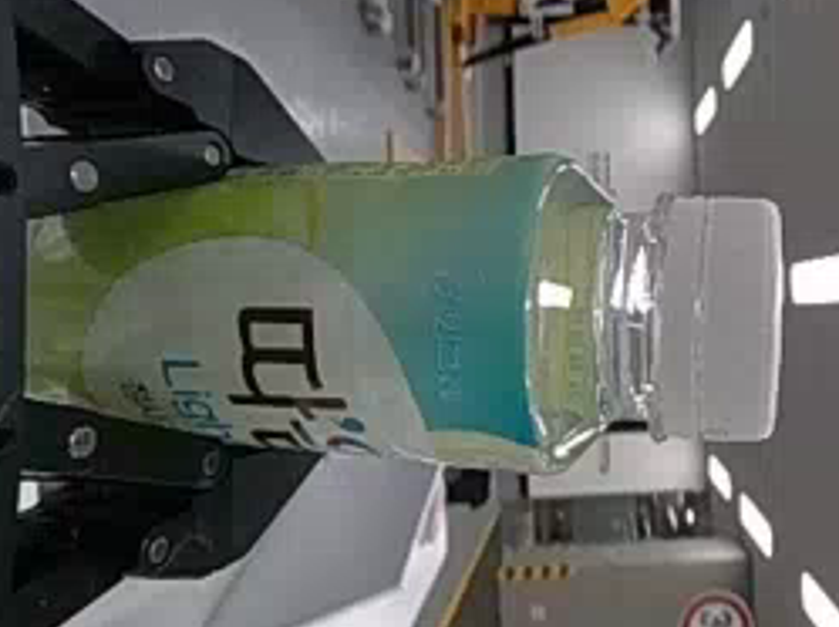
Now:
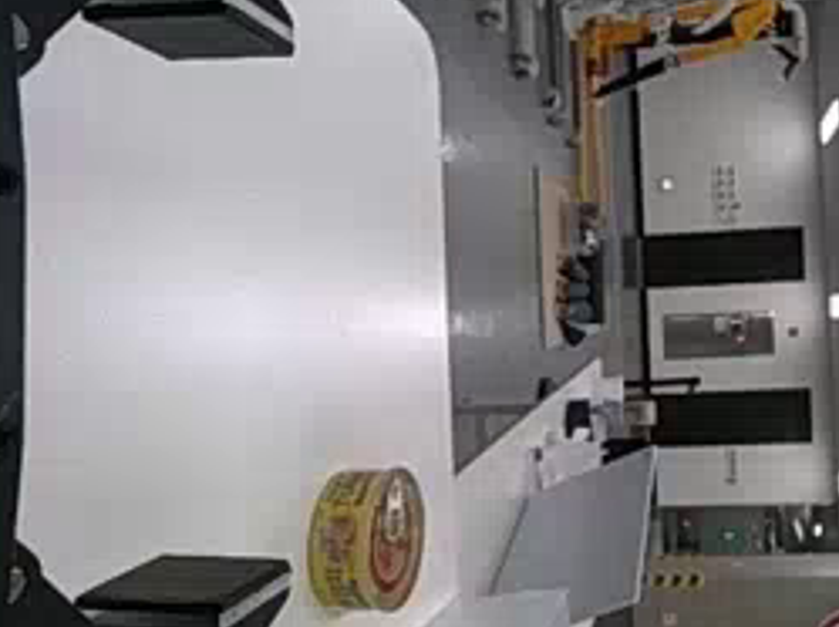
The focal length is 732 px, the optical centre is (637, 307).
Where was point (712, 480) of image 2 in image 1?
[585, 470]
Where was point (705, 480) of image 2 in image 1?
[578, 470]
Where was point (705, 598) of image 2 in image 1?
[575, 588]
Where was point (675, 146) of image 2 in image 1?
[550, 129]
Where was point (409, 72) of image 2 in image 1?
out of view
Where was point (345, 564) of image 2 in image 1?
out of view
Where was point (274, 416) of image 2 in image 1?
out of view
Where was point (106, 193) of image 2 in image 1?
out of view
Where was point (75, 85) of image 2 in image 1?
out of view
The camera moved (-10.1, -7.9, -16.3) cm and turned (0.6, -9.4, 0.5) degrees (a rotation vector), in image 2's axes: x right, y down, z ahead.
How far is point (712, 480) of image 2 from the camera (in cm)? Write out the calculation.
Same point in image 1: (585, 470)
Lens distortion: small
Corrected for the turn = (585, 470) rotated by (-0.6, 9.4, -0.5) degrees = (707, 478)
Disparity in x = 707 − 712 = -5 px, too small to triangulate
Estimated depth ≈ 1070.4 cm
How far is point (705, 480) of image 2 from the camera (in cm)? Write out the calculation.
Same point in image 1: (578, 470)
Lens distortion: small
Corrected for the turn = (578, 470) rotated by (-0.6, 9.4, -0.5) degrees = (700, 478)
Disparity in x = 700 − 705 = -5 px, too small to triangulate
Estimated depth ≈ 1071.6 cm
